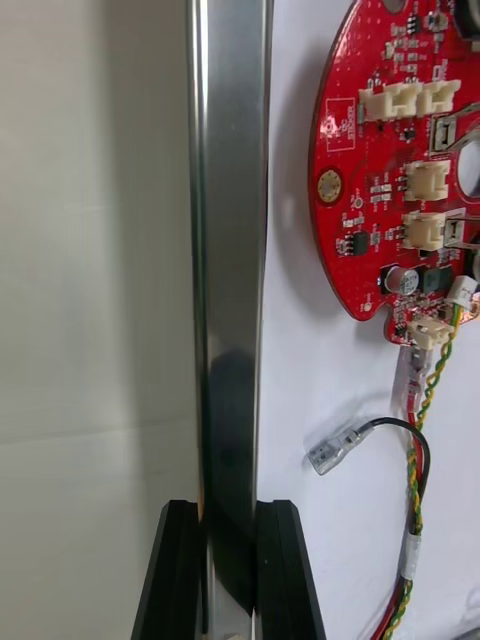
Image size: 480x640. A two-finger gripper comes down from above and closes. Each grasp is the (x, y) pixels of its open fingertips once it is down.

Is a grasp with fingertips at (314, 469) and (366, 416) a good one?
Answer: No

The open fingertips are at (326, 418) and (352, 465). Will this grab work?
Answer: Yes

